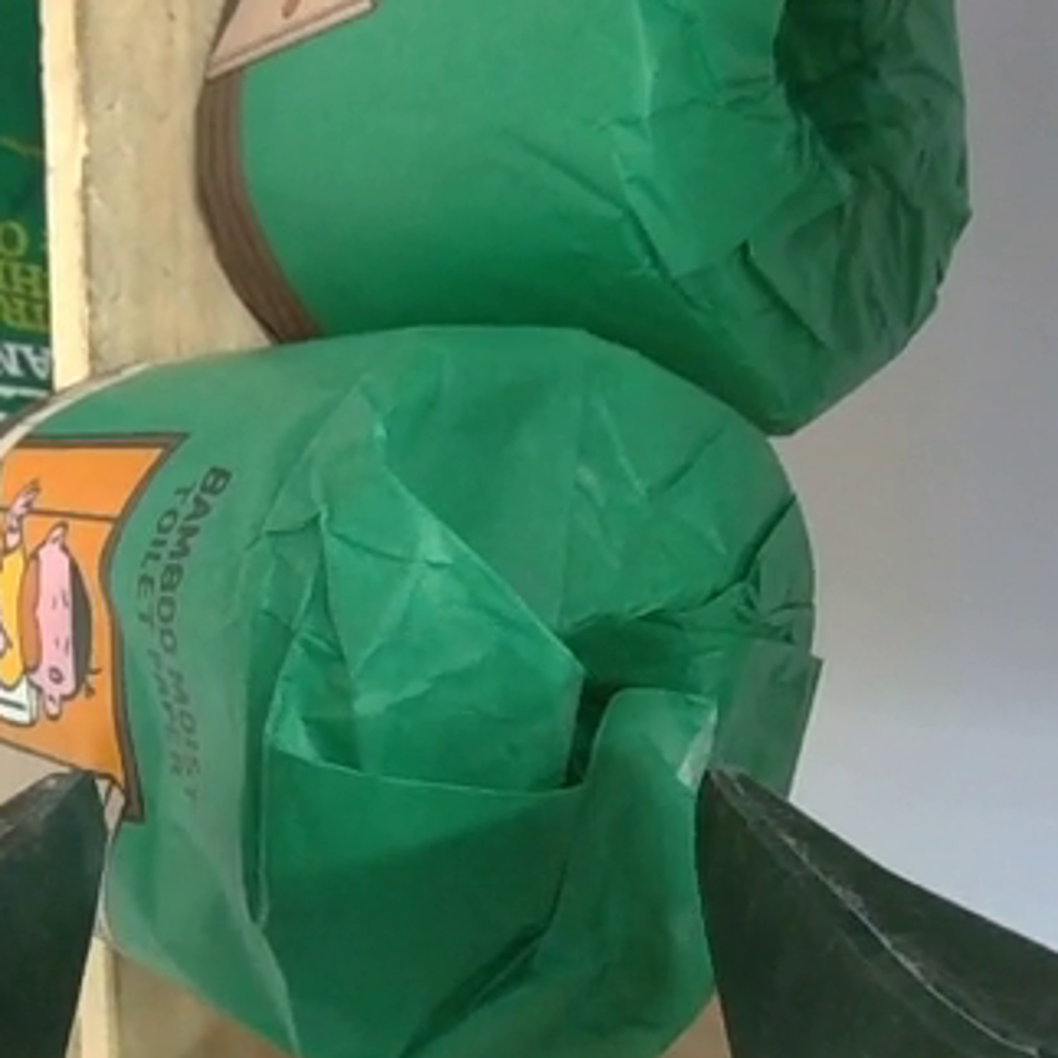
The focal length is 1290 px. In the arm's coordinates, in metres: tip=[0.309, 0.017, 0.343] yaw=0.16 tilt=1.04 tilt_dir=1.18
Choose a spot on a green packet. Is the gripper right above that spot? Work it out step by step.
Green packet: at (404, 623)
Where the gripper would land: (392, 799)
Offset right in the picture ~ -0.003 m
Offset up in the picture ~ 0.021 m
Picture right, in the arm's axes = (cos(yaw), sin(yaw)) = (cos(0.16), sin(0.16)) = (0.987, 0.159)
Picture up, in the arm's axes = (-sin(yaw), cos(yaw)) = (-0.159, 0.987)
Move = offset right * picture right + offset up * picture up = -0.003 * (0.987, 0.159) + 0.021 * (-0.159, 0.987) = (-0.006, 0.020) m
Target = tip + move = (0.309, 0.017) + (-0.006, 0.020) = (0.303, 0.037) m
Length of the move = sqrt((-0.006)**2 + 0.020**2) = 0.021 m
Lined up (within 0.02 m)? 0.021 >= 0.02, so no
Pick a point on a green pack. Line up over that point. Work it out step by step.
Green pack: at (637, 80)
Where the gripper would land: (392, 799)
Offset right in the picture ~ 0.047 m
Offset up in the picture ~ 0.094 m
Picture right, in the arm's axes = (cos(yaw), sin(yaw)) = (cos(0.16), sin(0.16)) = (0.987, 0.159)
Picture up, in the arm's axes = (-sin(yaw), cos(yaw)) = (-0.159, 0.987)
Move = offset right * picture right + offset up * picture up = 0.047 * (0.987, 0.159) + 0.094 * (-0.159, 0.987) = (0.031, 0.100) m
Target = tip + move = (0.309, 0.017) + (0.031, 0.100) = (0.340, 0.117) m
Length of the move = sqrt(0.031**2 + 0.100**2) = 0.105 m
Lined up already (within 0.02 m)? 0.105 >= 0.02, so no
